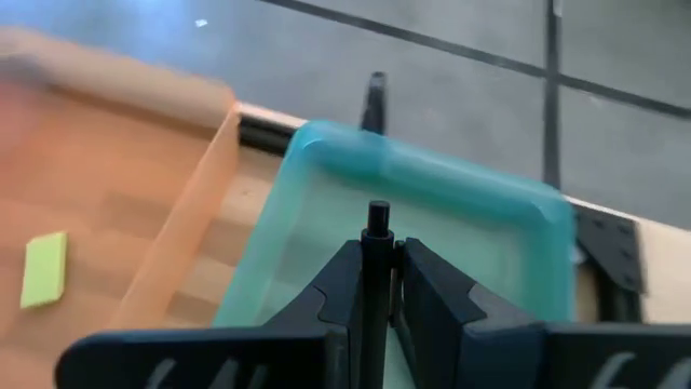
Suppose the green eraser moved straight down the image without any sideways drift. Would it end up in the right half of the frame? no
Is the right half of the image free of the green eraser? yes
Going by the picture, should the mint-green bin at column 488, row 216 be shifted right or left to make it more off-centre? right
